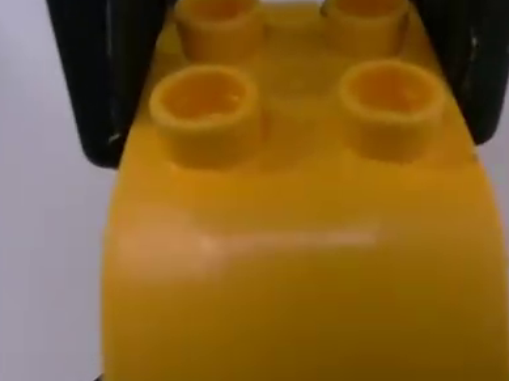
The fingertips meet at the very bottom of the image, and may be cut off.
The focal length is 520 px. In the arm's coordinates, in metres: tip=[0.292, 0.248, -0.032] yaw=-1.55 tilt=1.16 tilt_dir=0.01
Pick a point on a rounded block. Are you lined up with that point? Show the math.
Rounded block: at (304, 249)
Going straight down, the gripper lands at: (322, 378)
Offset right in the picture ≈ -0.002 m
Offset up in the picture ≈ -0.011 m, ignoring height (the point only appears above the landing spot because of the viewpoint)
Picture right, in the arm's axes = (cos(yaw), sin(yaw)) = (cos(-1.55), sin(-1.55)) = (0.021, -1.000)
Picture up, in the arm's axes = (-sin(yaw), cos(yaw)) = (1.000, 0.021)
Move = offset right × picture right + offset up × picture up = -0.002 × (0.021, -1.000) + (-0.011) × (1.000, 0.021) = (-0.011, 0.002) m
Goal = tip + move = (0.292, 0.248) + (-0.011, 0.002) = (0.281, 0.250) m
Length of the move = √((-0.011)² + 0.002²) = 0.011 m
Lined up (within 0.02 m)? 0.011 < 0.02, so yes
